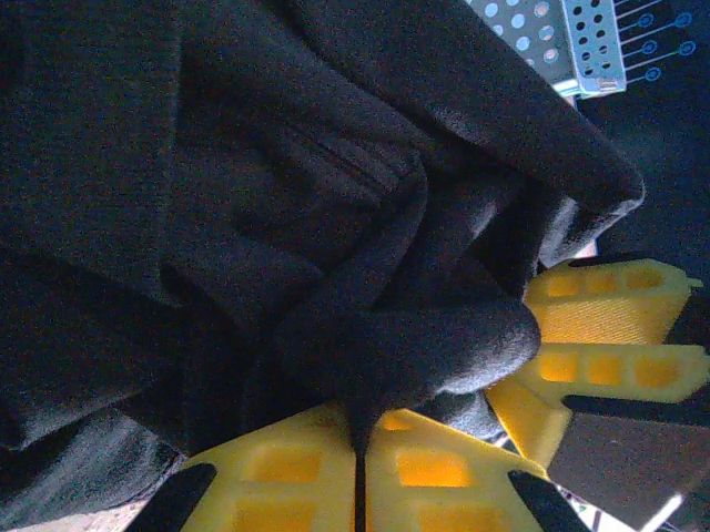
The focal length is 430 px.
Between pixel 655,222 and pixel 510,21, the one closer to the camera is pixel 510,21.
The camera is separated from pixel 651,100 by 58.8 cm.
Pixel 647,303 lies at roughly 13.3 cm from the camera.
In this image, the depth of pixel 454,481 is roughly 7.0 cm.
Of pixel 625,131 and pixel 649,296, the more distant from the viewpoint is pixel 625,131.
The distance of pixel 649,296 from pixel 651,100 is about 60.4 cm.
